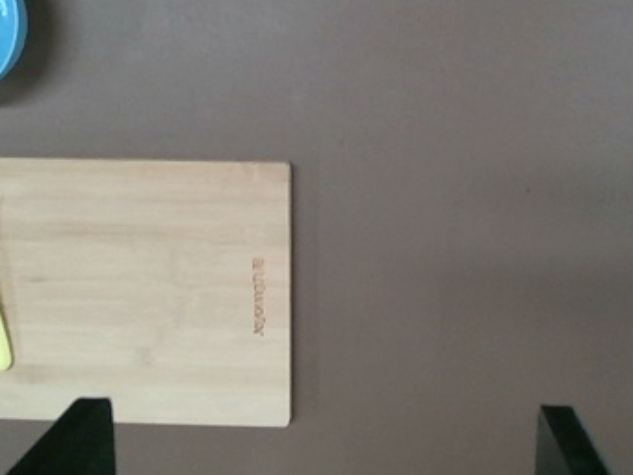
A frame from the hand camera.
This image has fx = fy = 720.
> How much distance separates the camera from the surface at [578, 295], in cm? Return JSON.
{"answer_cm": 63.0}
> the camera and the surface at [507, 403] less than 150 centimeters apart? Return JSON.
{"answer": true}
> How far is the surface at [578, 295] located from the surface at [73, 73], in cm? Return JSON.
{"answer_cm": 48.2}
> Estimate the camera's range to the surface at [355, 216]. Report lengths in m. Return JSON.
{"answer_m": 0.631}
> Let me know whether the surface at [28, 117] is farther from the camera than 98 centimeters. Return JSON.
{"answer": false}
